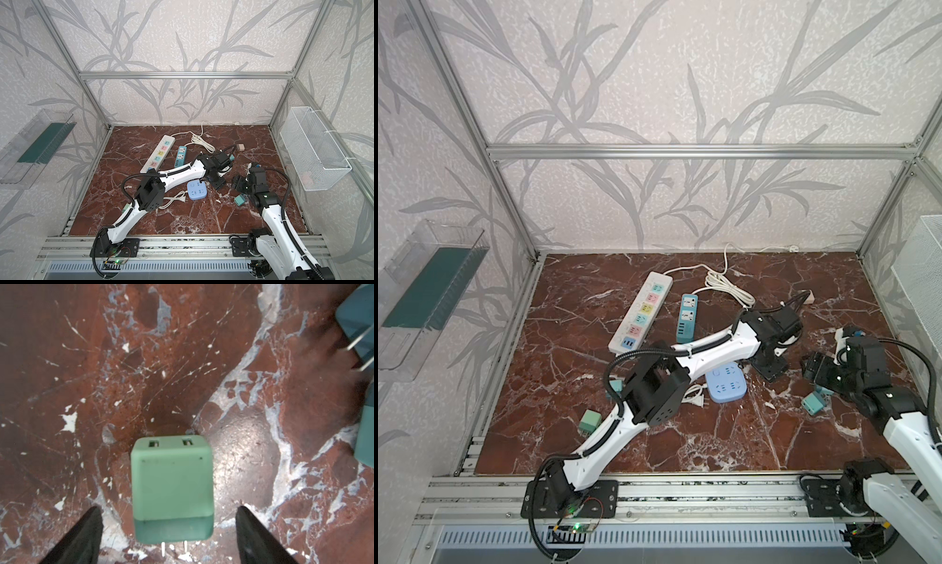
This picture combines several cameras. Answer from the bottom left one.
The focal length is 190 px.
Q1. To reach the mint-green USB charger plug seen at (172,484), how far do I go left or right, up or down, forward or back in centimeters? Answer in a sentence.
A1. Shift 0.2 centimeters right, 1.3 centimeters up and 0.8 centimeters forward.

